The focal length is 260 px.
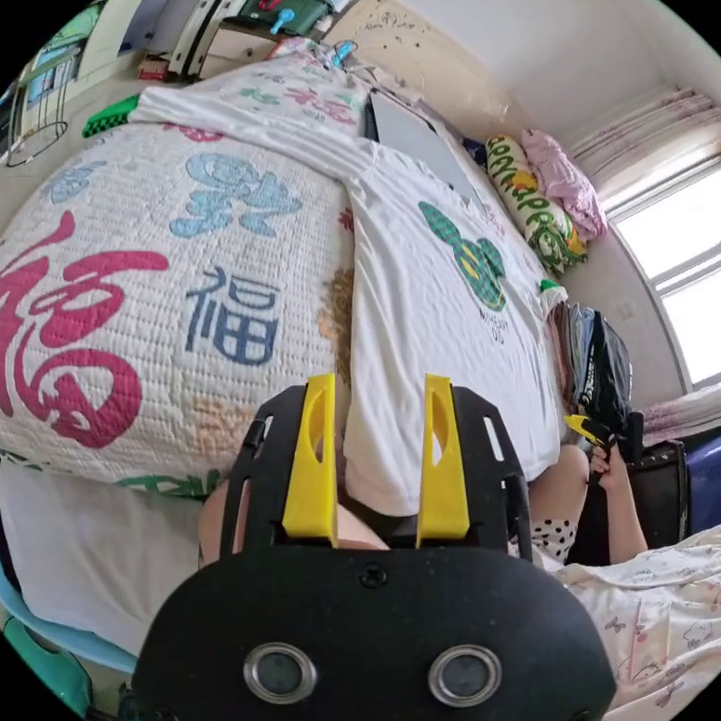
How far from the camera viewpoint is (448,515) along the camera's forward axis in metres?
0.06

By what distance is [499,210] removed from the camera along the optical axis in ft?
4.74

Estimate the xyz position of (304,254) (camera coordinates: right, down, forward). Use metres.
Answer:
(-0.091, -0.170, 0.401)

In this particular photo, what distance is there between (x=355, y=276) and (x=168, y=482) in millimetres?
433

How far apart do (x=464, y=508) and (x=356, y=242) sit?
0.47m

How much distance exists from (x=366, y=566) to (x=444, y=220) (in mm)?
840

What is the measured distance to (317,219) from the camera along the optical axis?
0.45 meters

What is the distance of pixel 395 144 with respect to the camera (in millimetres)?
796

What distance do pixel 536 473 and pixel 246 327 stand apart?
2.361 feet

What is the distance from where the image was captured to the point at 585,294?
69.15 inches

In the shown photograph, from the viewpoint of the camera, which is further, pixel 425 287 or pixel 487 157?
pixel 487 157

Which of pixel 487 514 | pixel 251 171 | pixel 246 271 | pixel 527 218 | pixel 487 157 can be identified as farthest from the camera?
pixel 487 157

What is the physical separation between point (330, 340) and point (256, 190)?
0.31 metres

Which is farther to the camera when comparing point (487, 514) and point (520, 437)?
point (520, 437)

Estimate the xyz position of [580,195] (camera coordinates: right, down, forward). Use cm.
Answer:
(162.5, -127.8, 130.9)

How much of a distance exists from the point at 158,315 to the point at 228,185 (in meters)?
0.28

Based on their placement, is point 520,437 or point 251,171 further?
point 520,437

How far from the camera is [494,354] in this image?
574 millimetres

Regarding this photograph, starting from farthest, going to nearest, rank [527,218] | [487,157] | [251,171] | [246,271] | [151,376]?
[487,157] > [527,218] > [251,171] > [246,271] > [151,376]

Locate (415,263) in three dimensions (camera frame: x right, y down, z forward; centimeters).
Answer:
(11.2, -20.2, 51.8)

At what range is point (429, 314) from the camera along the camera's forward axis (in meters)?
0.48

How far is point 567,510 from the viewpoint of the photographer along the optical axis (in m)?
0.57

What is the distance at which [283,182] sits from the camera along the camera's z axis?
0.43 metres
